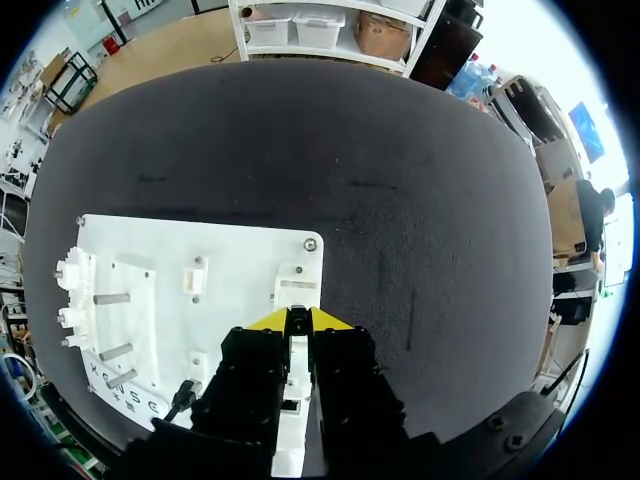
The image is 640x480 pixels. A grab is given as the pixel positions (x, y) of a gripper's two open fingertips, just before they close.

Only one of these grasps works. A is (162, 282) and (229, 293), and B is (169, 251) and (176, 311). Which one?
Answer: A

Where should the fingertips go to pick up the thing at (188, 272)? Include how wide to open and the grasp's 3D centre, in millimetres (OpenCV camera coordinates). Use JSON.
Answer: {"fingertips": [[190, 312], [200, 246]], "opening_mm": 53, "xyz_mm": [-87, 35, 143]}

